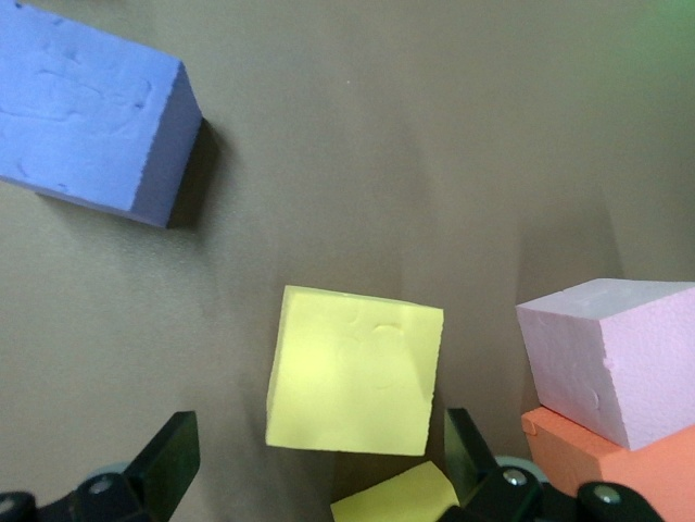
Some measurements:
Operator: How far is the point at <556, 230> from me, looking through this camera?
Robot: Roughly 9.6 inches from the viewpoint.
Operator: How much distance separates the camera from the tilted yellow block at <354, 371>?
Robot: That's 6.4 inches.
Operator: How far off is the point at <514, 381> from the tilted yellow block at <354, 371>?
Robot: Estimated: 4.7 inches.
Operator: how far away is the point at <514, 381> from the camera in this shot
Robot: It's roughly 9.3 inches from the lens.
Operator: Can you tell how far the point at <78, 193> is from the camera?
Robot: The camera is 5.7 inches from the point at <78, 193>.
